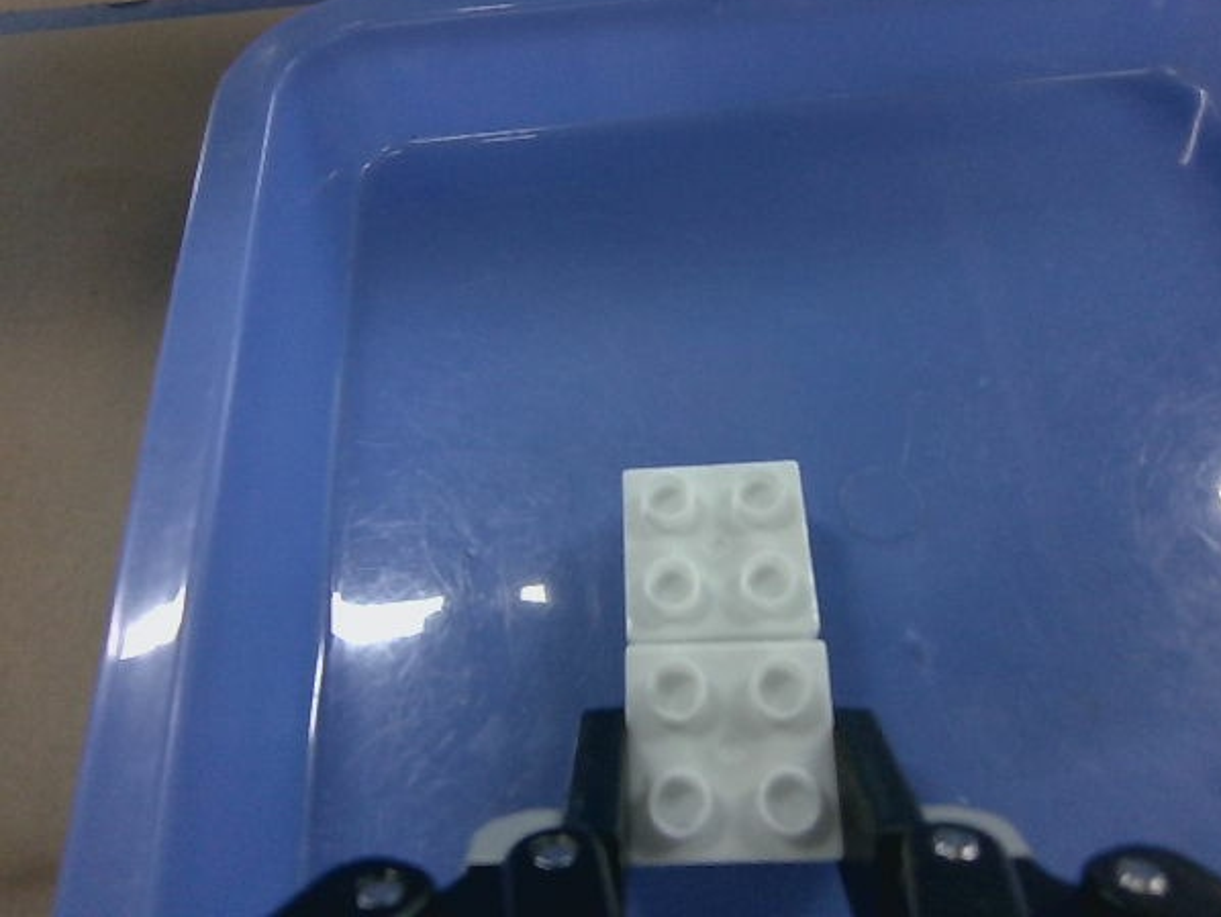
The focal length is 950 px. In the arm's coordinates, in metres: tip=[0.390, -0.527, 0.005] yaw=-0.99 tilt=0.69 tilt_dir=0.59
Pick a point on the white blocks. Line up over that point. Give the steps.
White blocks: pixel (719, 654)
Where the gripper would land: (727, 768)
Gap right in the image ~ -0.001 m
Gap up in the image ~ 0.013 m
Image right, in the arm's axes = (cos(yaw), sin(yaw)) = (cos(-0.99), sin(-0.99)) = (0.549, -0.836)
Image up, in the arm's axes = (-sin(yaw), cos(yaw)) = (0.836, 0.549)
Move = gap right * image right + gap up * image up = -0.001 * (0.549, -0.836) + 0.013 * (0.836, 0.549) = (0.010, 0.008) m
Target = tip + move = (0.390, -0.527) + (0.010, 0.008) = (0.400, -0.519) m
Distance to move = sqrt(0.010**2 + 0.008**2) = 0.013 m
Already lined up (within 0.02 m)? 0.013 < 0.02, so yes
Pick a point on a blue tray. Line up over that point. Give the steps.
Blue tray: pixel (246, 448)
Where the gripper would land: (727, 768)
Gap right in the image ~ -0.087 m
Gap up in the image ~ 0.055 m
Image right, in the arm's axes = (cos(yaw), sin(yaw)) = (cos(-0.99), sin(-0.99)) = (0.549, -0.836)
Image up, in the arm's axes = (-sin(yaw), cos(yaw)) = (0.836, 0.549)
Move = gap right * image right + gap up * image up = -0.087 * (0.549, -0.836) + 0.055 * (0.836, 0.549) = (-0.002, 0.103) m
Target = tip + move = (0.390, -0.527) + (-0.002, 0.103) = (0.388, -0.424) m
Distance to move = sqrt((-0.002)**2 + 0.103**2) = 0.103 m
Already lined up (within 0.02 m)? 0.103 >= 0.02, so no
